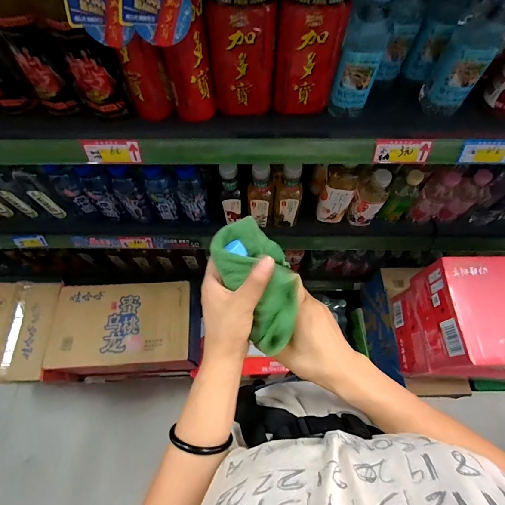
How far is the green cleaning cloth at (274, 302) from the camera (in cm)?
34.8
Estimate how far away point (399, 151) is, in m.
0.470
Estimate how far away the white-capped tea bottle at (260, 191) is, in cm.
69.1
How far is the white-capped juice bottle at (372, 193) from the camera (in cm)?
70.3
